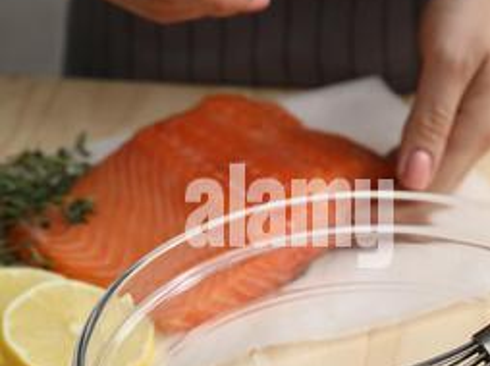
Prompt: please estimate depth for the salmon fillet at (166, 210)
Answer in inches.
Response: 53.7

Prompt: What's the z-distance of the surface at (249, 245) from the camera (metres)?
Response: 1.232

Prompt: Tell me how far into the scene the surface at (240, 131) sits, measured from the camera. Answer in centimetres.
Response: 141.5

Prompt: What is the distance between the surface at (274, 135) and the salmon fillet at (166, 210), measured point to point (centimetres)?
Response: 9.3

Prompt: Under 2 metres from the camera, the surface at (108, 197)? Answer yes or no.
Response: Yes

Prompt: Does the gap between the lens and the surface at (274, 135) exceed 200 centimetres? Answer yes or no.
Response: No

